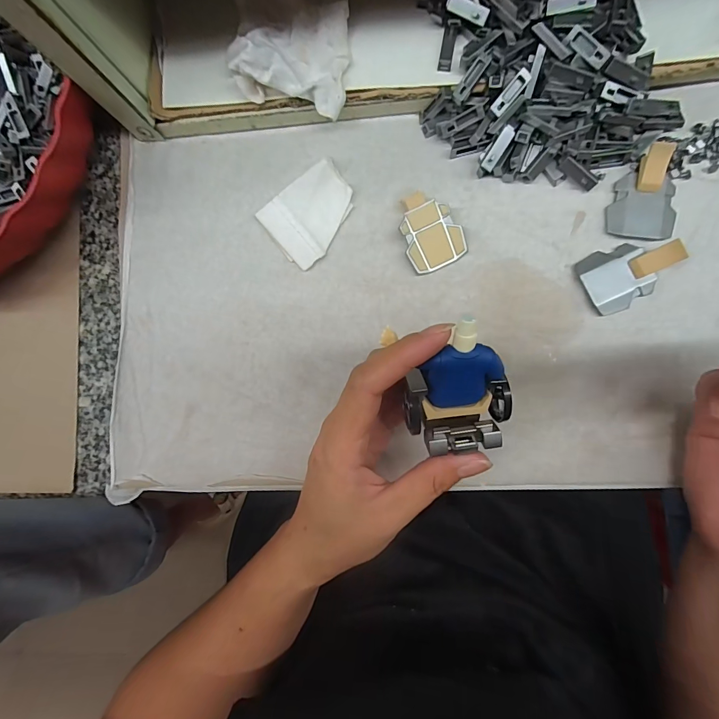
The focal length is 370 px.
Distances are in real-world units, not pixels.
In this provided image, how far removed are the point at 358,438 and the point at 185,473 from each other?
0.475ft

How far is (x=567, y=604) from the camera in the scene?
10.87 inches

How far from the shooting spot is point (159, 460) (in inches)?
9.51

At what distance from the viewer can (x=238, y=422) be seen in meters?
0.237

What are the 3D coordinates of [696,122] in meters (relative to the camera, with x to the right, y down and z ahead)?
(0.189, -0.133, 0.208)

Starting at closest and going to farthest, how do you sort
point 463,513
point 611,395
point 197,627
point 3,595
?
point 611,395
point 197,627
point 463,513
point 3,595

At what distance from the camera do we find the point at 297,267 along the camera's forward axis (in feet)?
0.771

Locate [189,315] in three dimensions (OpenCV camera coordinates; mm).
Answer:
(-111, -29, 242)

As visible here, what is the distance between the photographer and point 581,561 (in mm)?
286

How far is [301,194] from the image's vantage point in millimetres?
233

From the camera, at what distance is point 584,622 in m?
0.271

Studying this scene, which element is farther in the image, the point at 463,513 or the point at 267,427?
the point at 463,513

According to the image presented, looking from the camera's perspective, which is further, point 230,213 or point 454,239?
point 230,213

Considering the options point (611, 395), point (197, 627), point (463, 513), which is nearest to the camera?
point (611, 395)

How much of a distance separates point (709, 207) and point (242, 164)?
0.904ft

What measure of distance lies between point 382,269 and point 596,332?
0.129 m

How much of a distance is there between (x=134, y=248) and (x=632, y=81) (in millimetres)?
305

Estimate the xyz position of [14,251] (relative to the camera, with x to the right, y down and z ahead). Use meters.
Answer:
(-0.209, -0.065, 0.225)

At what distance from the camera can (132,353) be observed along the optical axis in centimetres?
24.4

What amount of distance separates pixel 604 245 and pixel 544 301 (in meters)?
0.046

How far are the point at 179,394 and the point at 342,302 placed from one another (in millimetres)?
123

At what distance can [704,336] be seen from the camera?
20.3 centimetres
